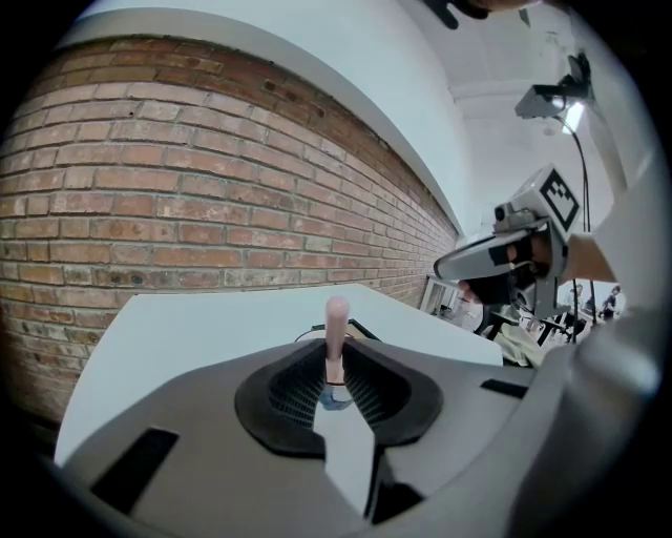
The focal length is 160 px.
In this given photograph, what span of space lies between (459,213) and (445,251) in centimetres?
60.8

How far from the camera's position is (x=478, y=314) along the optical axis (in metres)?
2.53

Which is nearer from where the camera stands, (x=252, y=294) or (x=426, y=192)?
(x=252, y=294)

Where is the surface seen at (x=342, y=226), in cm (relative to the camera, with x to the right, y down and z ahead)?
(3.5, -15.0, 60.1)

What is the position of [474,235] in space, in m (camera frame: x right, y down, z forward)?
(2.629, -0.549, 2.370)

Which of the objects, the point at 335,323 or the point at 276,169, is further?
the point at 276,169

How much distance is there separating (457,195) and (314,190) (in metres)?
1.54

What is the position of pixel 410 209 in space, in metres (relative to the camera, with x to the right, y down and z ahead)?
(0.489, -0.357, 0.929)

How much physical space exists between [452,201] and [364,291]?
1.24 metres

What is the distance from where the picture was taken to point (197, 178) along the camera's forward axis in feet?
0.90

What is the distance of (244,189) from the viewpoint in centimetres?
35.5

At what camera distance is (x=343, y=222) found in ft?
1.97

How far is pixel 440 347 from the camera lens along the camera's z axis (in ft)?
0.99

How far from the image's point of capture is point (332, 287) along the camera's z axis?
60.8 cm

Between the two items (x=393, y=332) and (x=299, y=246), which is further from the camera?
(x=299, y=246)

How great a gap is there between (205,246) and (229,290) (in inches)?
5.33

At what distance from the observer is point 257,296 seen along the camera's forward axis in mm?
412

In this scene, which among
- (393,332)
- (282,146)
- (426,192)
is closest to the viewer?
(393,332)

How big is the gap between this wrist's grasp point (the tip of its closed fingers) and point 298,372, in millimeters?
42

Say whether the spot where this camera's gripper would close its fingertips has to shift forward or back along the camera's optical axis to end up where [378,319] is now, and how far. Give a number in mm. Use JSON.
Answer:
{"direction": "forward", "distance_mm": 296}

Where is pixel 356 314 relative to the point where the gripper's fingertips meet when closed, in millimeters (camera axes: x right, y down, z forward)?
(54, 82, 306)

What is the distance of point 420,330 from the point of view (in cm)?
37.1

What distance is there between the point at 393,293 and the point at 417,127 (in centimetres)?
98.0

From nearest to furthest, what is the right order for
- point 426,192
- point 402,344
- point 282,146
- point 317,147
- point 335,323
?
1. point 335,323
2. point 402,344
3. point 282,146
4. point 317,147
5. point 426,192

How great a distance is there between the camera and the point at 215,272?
0.36 m

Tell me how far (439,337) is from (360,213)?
0.53m

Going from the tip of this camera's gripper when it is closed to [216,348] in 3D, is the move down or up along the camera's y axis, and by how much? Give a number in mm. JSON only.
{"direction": "down", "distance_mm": 82}
